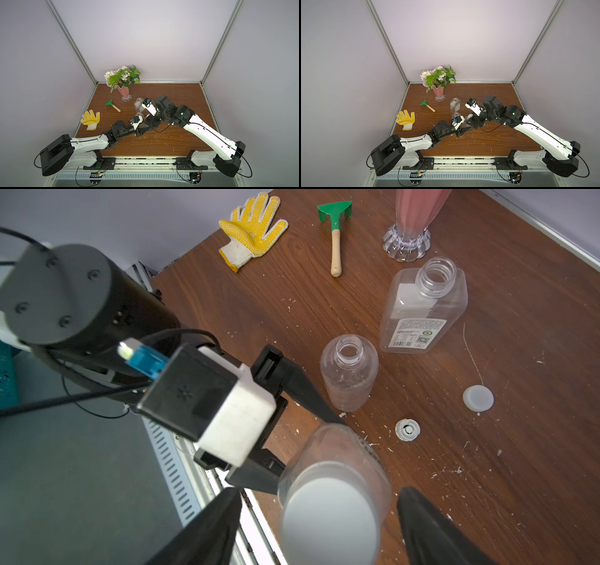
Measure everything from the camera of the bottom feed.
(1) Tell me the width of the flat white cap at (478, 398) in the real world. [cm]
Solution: 4.8 cm
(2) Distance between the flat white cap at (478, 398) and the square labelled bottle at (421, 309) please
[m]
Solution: 0.192 m
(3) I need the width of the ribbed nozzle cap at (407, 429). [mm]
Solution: 39 mm
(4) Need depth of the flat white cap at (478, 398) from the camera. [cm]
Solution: 34.7 cm
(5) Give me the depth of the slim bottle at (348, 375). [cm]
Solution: 24.4 cm
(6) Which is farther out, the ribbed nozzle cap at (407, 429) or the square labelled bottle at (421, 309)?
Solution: The ribbed nozzle cap
